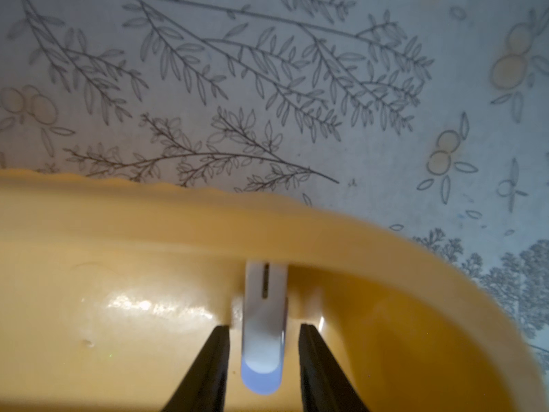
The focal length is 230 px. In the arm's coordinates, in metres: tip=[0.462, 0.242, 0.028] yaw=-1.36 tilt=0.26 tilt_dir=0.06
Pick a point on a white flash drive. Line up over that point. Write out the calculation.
White flash drive: pixel (264, 321)
Spot straight below the gripper: (265, 337)
Error right in the image ≈ -0.001 m
Error up in the image ≈ 0.013 m
Image right, in the arm's axes = (cos(yaw), sin(yaw)) = (cos(-1.36), sin(-1.36)) = (0.209, -0.978)
Image up, in the arm's axes = (-sin(yaw), cos(yaw)) = (0.978, 0.209)
Move = error right × image right + error up × image up = -0.001 × (0.209, -0.978) + 0.013 × (0.978, 0.209) = (0.013, 0.004) m
Target = tip + move = (0.462, 0.242) + (0.013, 0.004) = (0.475, 0.246) m
Distance to move = √(0.013² + 0.004²) = 0.014 m
Lined up already (within 0.02 m)? 0.014 < 0.02, so yes
